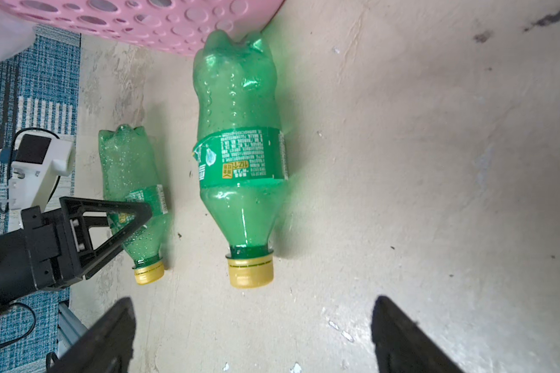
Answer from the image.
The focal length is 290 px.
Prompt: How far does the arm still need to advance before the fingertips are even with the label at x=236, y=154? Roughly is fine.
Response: around 10 cm

